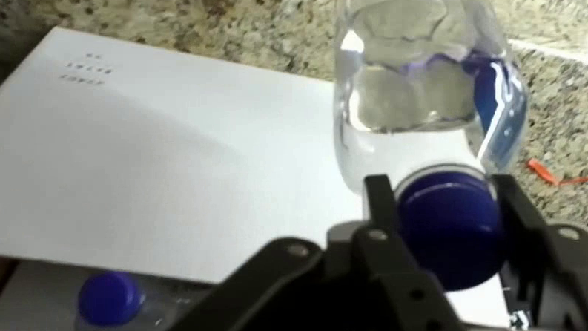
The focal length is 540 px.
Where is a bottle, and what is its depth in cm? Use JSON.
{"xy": [429, 100], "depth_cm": 17.6}
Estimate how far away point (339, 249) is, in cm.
13.1
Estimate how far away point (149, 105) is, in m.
0.437
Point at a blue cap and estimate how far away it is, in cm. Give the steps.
Pixel: (110, 295)
Edge pixels: (110, 271), (110, 325)
Apparent span = 325 - 271 = 54 px
True span ≈ 2.9 cm
Distance from the camera = focal length × true span / apparent span = 540 × 2.9 / 54 = 29.0 cm
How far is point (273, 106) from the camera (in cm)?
47.7
